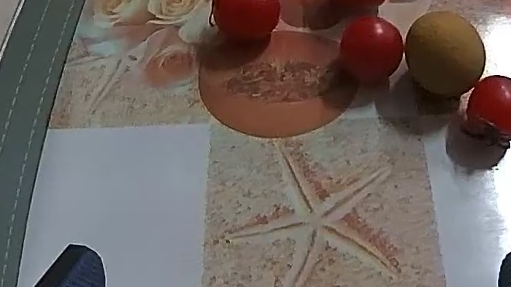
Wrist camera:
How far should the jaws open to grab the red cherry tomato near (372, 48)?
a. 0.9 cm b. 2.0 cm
b
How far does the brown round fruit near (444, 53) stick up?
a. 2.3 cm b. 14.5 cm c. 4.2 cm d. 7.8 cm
a
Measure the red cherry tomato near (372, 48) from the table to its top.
1.8 cm
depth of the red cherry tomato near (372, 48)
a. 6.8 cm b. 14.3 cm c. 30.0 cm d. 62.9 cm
b
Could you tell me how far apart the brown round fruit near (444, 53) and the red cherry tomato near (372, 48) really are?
2.2 cm
